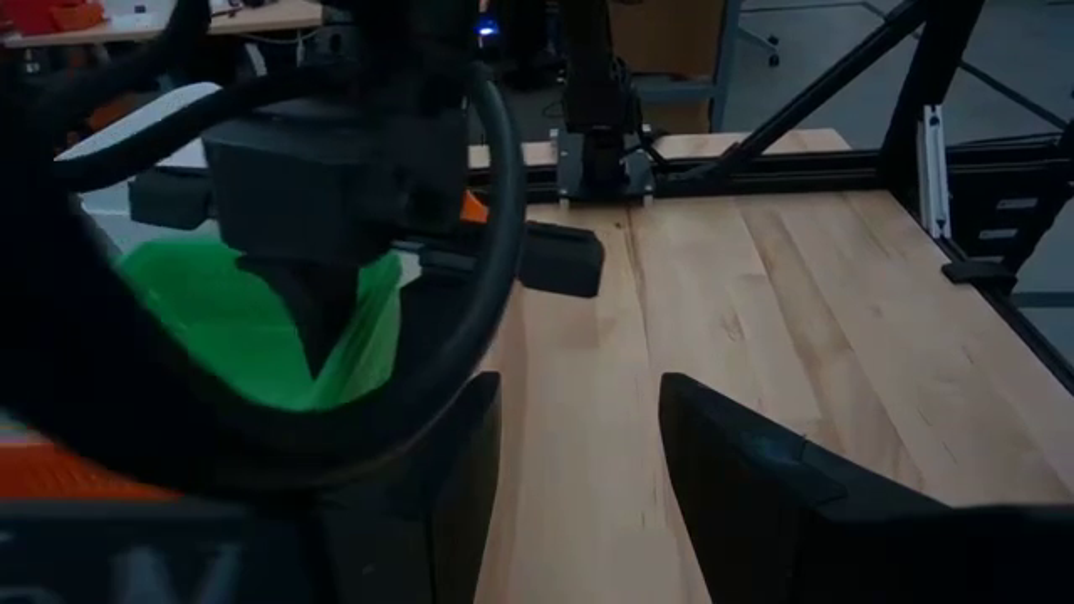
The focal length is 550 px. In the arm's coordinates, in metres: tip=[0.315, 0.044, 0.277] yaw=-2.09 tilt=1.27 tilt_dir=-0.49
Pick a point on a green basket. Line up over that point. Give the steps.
Green basket: at (213, 302)
Going straight down, the gripper lands: below the image
Offset right in the image: about -0.217 m
Offset up in the image: about 0.184 m
Image right, in the arm's axes = (cos(yaw), sin(yaw)) = (cos(-2.09), sin(-2.09)) = (-0.496, -0.868)
Image up, in the arm's axes = (-sin(yaw), cos(yaw)) = (0.868, -0.496)
Move = offset right * image right + offset up * image up = -0.217 * (-0.496, -0.868) + 0.184 * (0.868, -0.496) = (0.267, 0.097) m
Target = tip + move = (0.315, 0.044) + (0.267, 0.097) = (0.582, 0.141) m
Distance to move = sqrt(0.267^2 + 0.097^2) = 0.284 m
Lined up before moving (within 0.02 m)? 0.284 >= 0.02, so no
